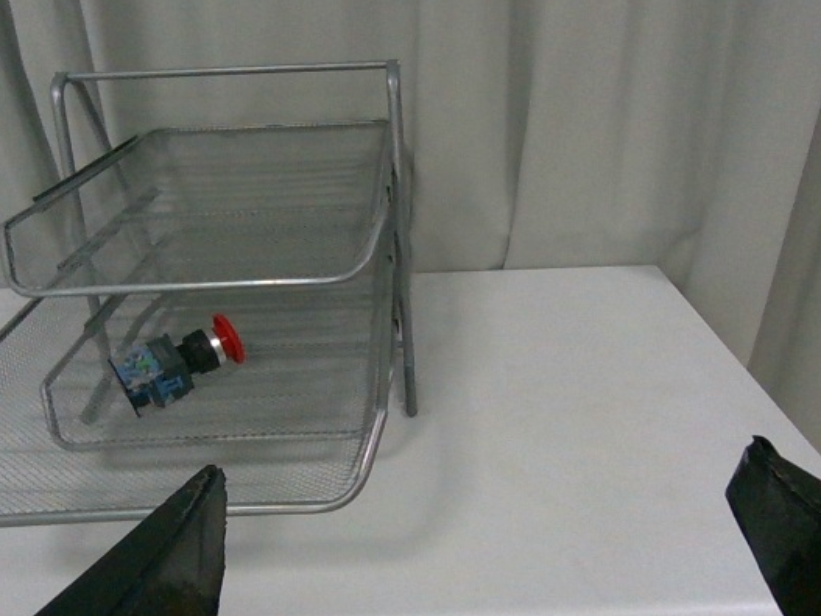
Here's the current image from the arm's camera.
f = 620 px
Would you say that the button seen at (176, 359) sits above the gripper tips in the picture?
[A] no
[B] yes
B
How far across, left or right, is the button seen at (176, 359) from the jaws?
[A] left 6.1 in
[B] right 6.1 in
A
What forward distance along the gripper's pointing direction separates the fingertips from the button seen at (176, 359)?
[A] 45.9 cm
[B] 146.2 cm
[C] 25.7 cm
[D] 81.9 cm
C
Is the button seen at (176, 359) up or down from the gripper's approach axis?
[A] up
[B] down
B
